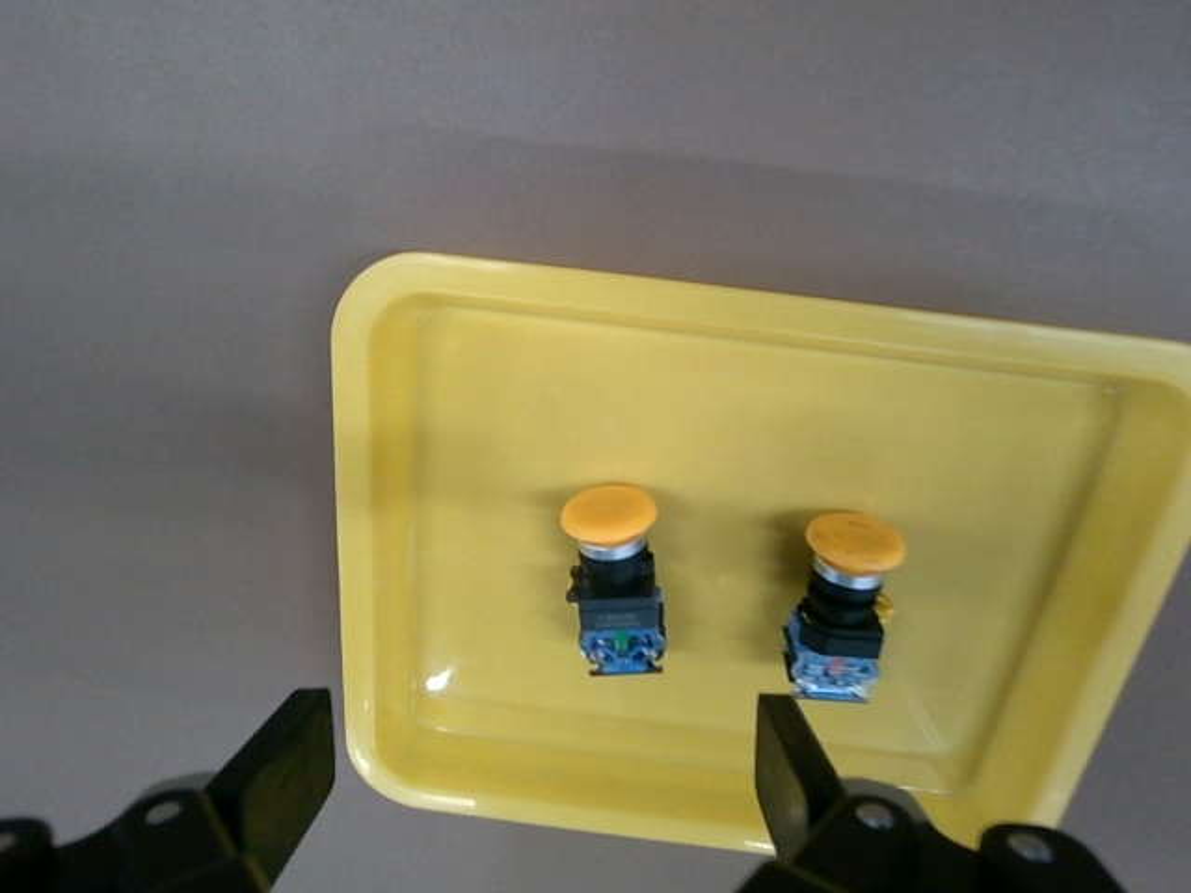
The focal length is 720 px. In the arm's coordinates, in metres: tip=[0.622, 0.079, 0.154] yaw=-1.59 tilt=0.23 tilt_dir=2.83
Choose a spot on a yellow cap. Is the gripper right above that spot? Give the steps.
Yellow cap: pixel (605, 516)
Where the gripper would land: (595, 466)
Offset right in the image: about 0.005 m
Offset up in the image: about -0.014 m
Image right, in the arm's axes = (cos(yaw), sin(yaw)) = (cos(-1.59), sin(-1.59)) = (-0.019, -1.000)
Image up, in the arm's axes = (-sin(yaw), cos(yaw)) = (1.000, -0.019)
Move = offset right * image right + offset up * image up = 0.005 * (-0.019, -1.000) + (-0.014) * (1.000, -0.019) = (-0.014, -0.005) m
New position = tip + move = (0.622, 0.079) + (-0.014, -0.005) = (0.608, 0.074) m
Length of the move = sqrt((-0.014)^2 + (-0.005)^2) = 0.015 m
Lined up (within 0.02 m)? 0.015 < 0.02, so yes
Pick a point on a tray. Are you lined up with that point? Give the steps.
Tray: pixel (1024, 451)
Where the gripper would land: (595, 466)
Offset right in the image: about 0.178 m
Offset up in the image: about 0.010 m
Image right, in the arm's axes = (cos(yaw), sin(yaw)) = (cos(-1.59), sin(-1.59)) = (-0.019, -1.000)
Image up, in the arm's axes = (-sin(yaw), cos(yaw)) = (1.000, -0.019)
Move = offset right * image right + offset up * image up = 0.178 * (-0.019, -1.000) + 0.010 * (1.000, -0.019) = (0.007, -0.178) m
New position = tip + move = (0.622, 0.079) + (0.007, -0.178) = (0.629, -0.099) m
Length of the move = sqrt(0.007^2 + (-0.178)^2) = 0.178 m
Lined up (within 0.02 m)? 0.178 >= 0.02, so no
